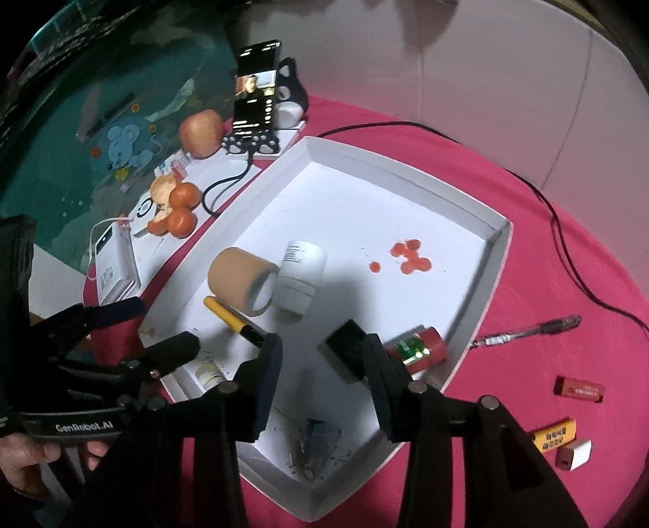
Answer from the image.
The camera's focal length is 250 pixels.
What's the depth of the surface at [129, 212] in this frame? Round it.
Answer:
37cm.
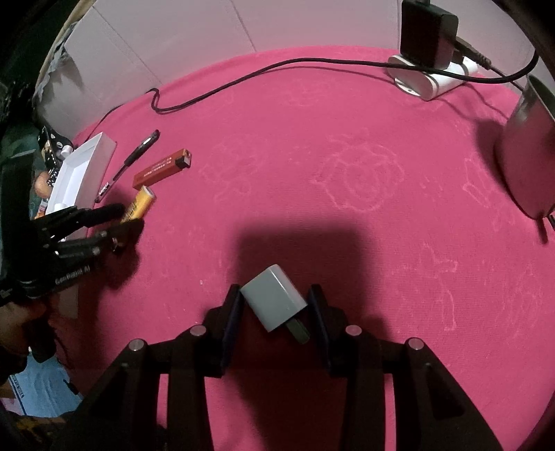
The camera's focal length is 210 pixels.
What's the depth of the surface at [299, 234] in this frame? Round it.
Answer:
14cm.
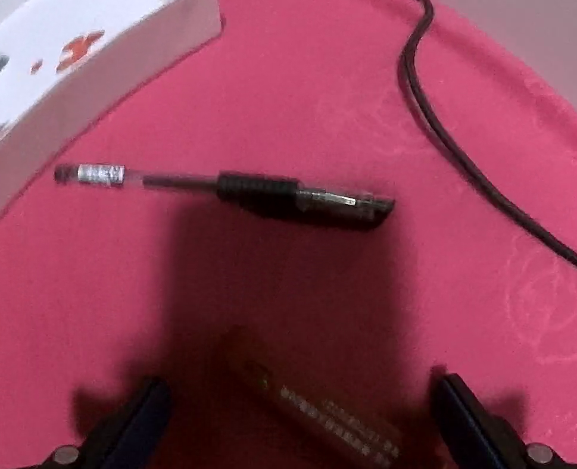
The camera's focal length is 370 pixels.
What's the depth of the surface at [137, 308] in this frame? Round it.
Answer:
12cm.
